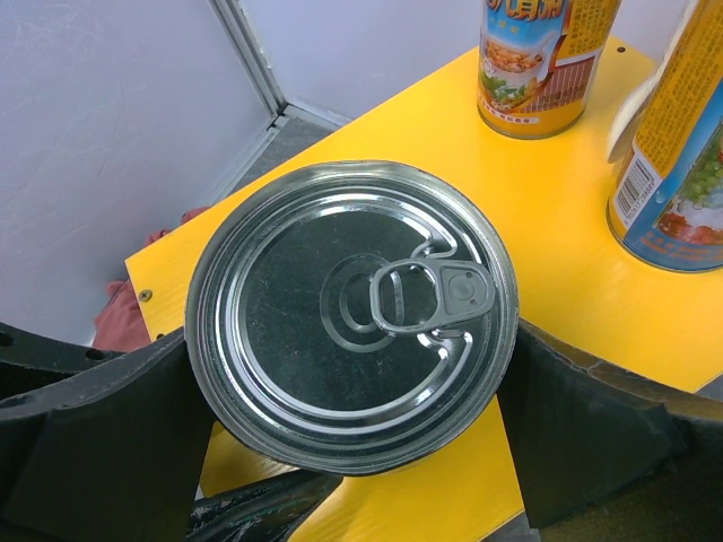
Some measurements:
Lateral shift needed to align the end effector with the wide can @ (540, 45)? right: 8.7 centimetres
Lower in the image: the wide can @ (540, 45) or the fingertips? the fingertips
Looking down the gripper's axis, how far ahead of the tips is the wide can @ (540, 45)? 13.3 centimetres
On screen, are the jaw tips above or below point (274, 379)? above
